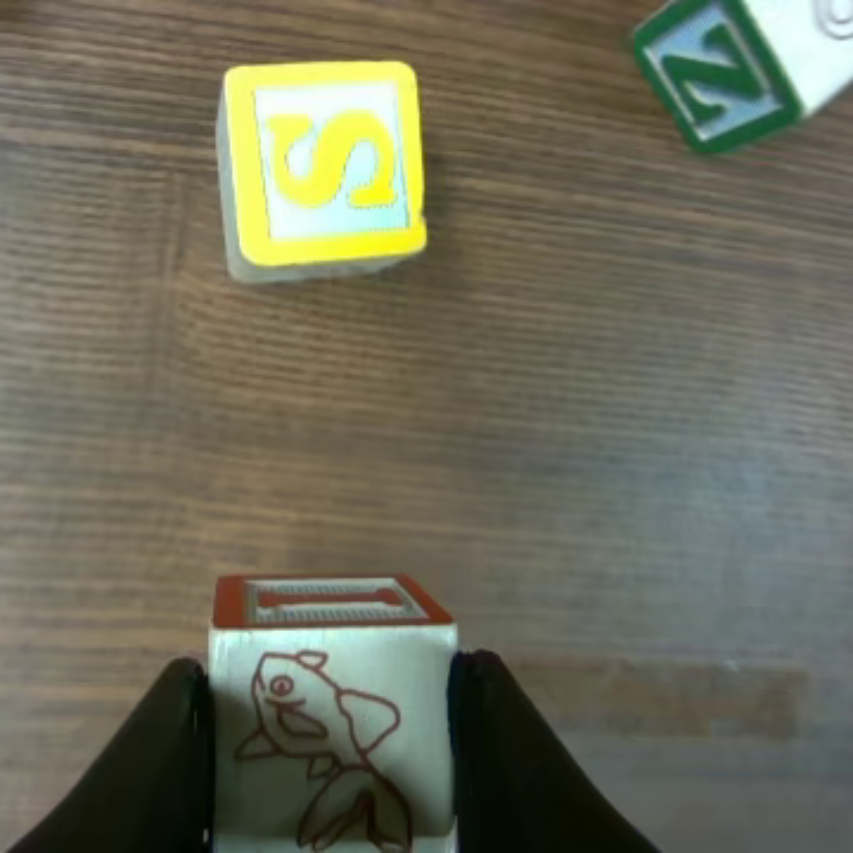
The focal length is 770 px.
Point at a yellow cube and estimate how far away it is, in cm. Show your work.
Pixel: (318, 119)
Endpoints: (221, 176), (420, 164)
Size in pixels = sqrt((420 - 221)**2 + (176 - 164)**2) = 199 px
Real size ~ 3.2 cm
Depth = focal length * real size / size in pixels = 770 * 3.2 / 199 = 12.4 cm
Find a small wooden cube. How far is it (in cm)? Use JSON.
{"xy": [749, 60], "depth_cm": 13.4}
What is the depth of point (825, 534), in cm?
17.8
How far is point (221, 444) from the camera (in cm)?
15.0
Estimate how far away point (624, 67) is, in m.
0.16
